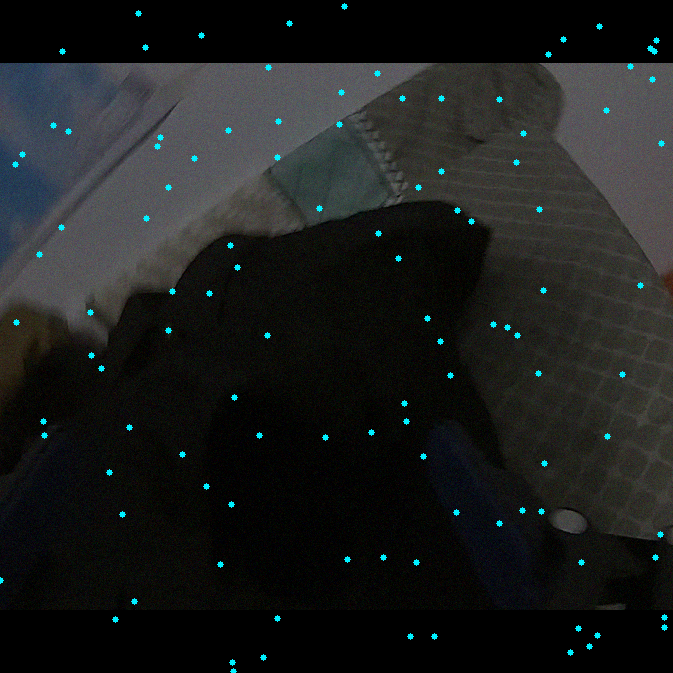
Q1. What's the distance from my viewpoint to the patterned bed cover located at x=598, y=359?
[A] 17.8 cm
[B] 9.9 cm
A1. A

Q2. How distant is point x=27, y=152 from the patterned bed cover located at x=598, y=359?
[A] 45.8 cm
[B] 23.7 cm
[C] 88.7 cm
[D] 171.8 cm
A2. A

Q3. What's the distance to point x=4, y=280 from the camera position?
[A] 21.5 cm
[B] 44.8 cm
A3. B

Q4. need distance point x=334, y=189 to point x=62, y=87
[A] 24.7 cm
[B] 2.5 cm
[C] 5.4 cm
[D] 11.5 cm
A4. A

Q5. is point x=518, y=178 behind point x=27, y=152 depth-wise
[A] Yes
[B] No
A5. B

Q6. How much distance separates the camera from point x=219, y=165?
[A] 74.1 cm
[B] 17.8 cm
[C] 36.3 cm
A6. C

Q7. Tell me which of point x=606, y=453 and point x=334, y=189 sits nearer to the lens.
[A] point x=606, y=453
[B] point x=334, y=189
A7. A

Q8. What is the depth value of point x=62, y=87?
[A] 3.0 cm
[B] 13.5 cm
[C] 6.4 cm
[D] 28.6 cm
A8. D

